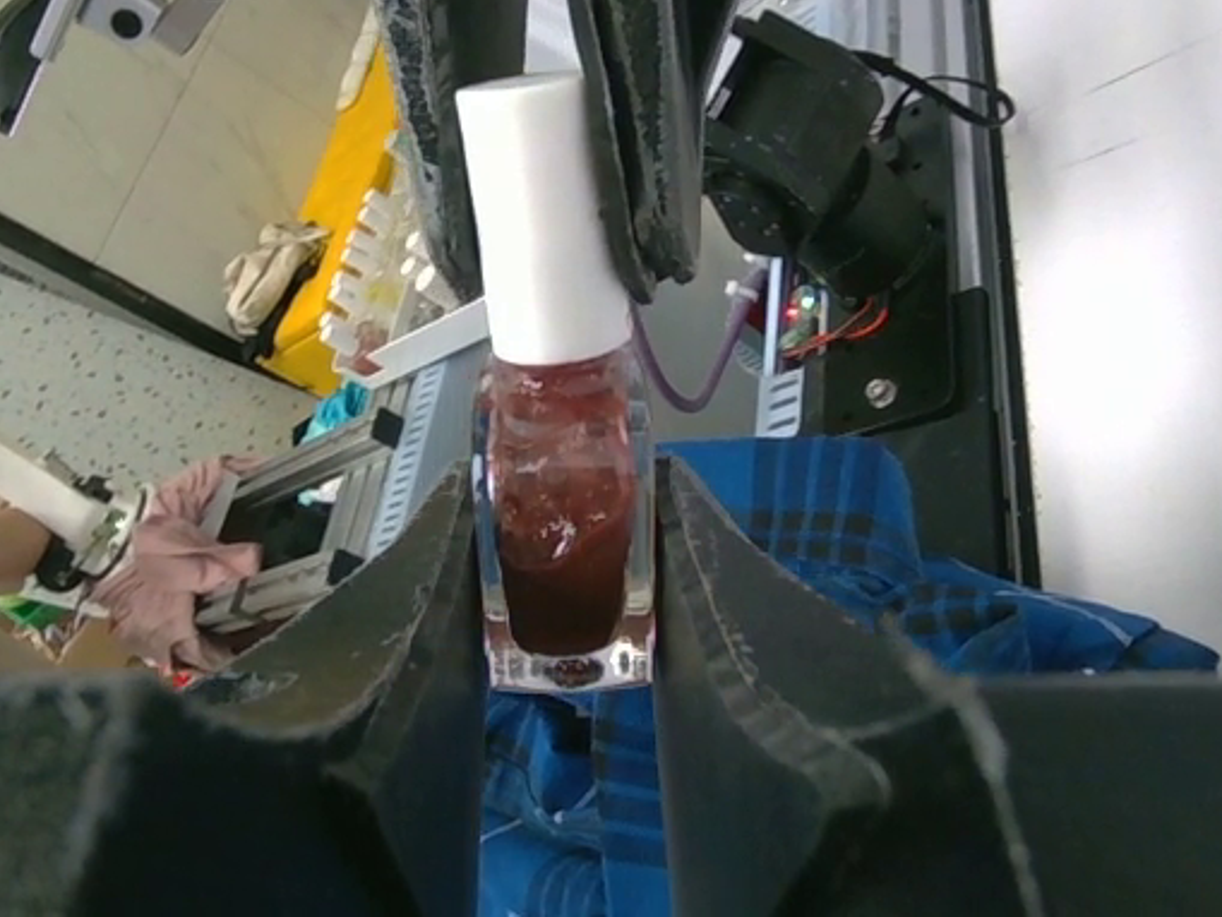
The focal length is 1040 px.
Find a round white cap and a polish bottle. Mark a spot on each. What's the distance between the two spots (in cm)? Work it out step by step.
Round white cap: at (546, 267), depth ~ 11.2 cm
Polish bottle: at (560, 411), depth ~ 11.4 cm
Gap across the image ~ 1.6 cm
Depth gap = 11.4 - 11.2 = 0.2 cm
Straight-line distance = sqrt(gap across the image**2 + depth gap**2) = sqrt(1.6**2 + 0.2**2) = 1.6 cm
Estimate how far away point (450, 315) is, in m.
0.795
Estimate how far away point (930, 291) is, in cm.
49.2
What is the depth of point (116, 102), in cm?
257.6
